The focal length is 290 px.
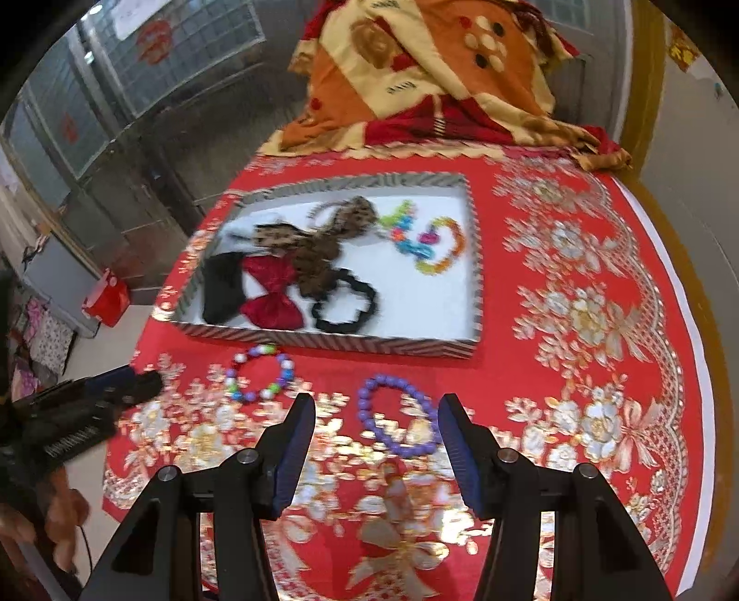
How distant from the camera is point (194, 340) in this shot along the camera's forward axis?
29.7cm

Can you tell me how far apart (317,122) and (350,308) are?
1.543 feet

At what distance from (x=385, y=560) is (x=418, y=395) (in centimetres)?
13.7

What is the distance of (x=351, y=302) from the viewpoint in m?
0.276

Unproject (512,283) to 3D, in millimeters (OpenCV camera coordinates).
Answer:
(141, -44, 259)

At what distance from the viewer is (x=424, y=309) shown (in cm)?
25.8

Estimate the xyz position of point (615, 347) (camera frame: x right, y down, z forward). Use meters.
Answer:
(0.237, 0.019, 0.202)

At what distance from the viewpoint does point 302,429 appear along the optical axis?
100 mm

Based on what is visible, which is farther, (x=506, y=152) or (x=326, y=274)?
(x=506, y=152)

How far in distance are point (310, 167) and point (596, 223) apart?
1.553 feet

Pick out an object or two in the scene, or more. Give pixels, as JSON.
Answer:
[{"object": "purple bracelet", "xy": [398, 416]}]

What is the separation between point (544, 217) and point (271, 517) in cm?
39.1

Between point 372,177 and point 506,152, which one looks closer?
point 372,177

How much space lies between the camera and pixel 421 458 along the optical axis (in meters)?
0.199

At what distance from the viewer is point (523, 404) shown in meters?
0.202

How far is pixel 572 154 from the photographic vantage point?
350 millimetres

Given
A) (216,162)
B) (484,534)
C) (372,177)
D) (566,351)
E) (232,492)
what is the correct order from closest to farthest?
1. (232,492)
2. (484,534)
3. (566,351)
4. (372,177)
5. (216,162)

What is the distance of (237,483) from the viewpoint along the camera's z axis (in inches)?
2.53
